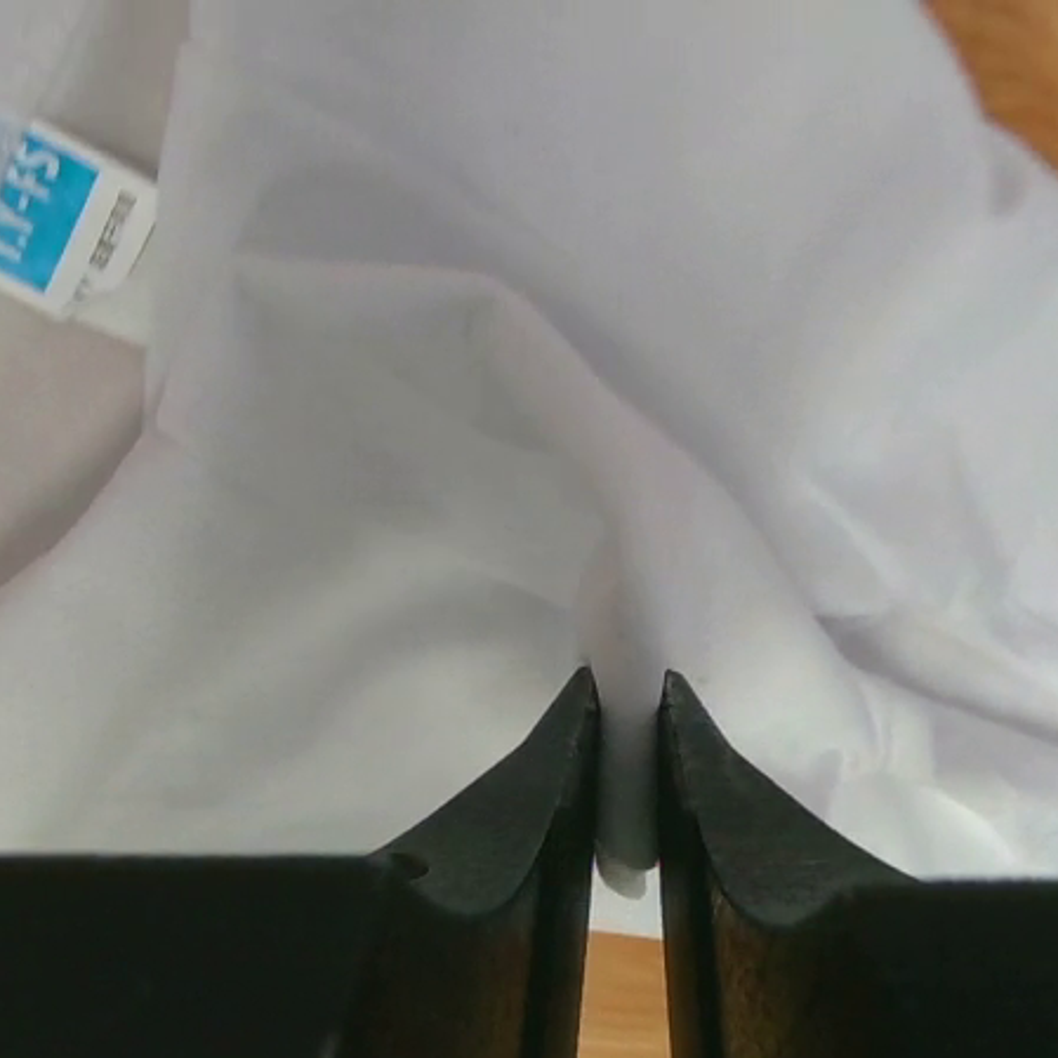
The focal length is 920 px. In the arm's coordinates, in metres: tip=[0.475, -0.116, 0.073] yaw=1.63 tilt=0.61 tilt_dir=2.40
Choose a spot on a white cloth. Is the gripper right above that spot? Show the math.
White cloth: at (642, 340)
Going straight down, the gripper lands at: (516, 573)
Offset right in the picture ≈ 0.030 m
Offset up in the picture ≈ 0.044 m
Picture right, in the arm's axes = (cos(yaw), sin(yaw)) = (cos(1.63), sin(1.63)) = (-0.059, 0.998)
Picture up, in the arm's axes = (-sin(yaw), cos(yaw)) = (-0.998, -0.059)
Move = offset right × picture right + offset up × picture up = 0.030 × (-0.059, 0.998) + 0.044 × (-0.998, -0.059) = (-0.046, 0.027) m
Target = tip + move = (0.475, -0.116) + (-0.046, 0.027) = (0.429, -0.089) m
Distance to move = √((-0.046)² + 0.027²) = 0.053 m
Lined up (within 0.02 m)? 0.053 ≥ 0.02, so no
